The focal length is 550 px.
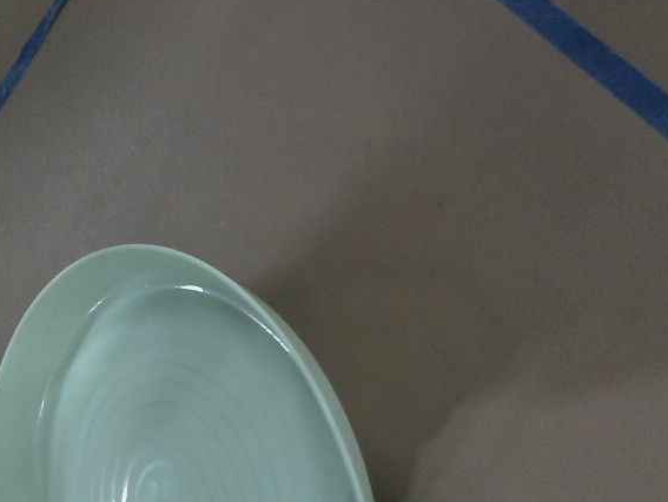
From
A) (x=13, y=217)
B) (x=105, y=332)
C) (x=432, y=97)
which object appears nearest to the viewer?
(x=432, y=97)

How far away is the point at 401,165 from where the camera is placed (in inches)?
7.50

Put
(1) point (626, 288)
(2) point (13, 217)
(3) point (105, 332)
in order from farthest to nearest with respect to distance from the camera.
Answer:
(2) point (13, 217)
(3) point (105, 332)
(1) point (626, 288)

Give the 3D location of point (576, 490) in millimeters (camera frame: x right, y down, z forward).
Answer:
(73, 73, 165)

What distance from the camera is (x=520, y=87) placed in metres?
0.177

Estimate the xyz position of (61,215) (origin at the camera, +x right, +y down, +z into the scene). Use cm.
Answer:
(-12.5, -1.6, 25.1)

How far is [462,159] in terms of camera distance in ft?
0.599

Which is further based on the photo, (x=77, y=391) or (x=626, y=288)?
(x=77, y=391)

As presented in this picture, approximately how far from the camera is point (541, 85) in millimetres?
175

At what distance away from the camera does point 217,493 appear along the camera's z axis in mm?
196

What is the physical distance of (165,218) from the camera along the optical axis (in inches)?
8.99

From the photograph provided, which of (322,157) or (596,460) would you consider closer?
(596,460)

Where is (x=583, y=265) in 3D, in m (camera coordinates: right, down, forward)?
(0.076, 0.004, 0.167)

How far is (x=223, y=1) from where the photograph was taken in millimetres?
223

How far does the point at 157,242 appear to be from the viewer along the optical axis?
23.0 centimetres

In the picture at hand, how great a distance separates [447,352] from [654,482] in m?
0.069

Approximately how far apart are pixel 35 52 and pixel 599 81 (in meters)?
0.248

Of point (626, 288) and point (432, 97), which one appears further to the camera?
point (432, 97)

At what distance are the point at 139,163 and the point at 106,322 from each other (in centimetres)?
6.8

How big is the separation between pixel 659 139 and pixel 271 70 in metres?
0.136

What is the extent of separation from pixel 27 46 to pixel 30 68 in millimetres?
12

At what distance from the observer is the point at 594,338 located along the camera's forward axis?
6.50 inches

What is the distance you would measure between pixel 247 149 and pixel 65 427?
0.142m
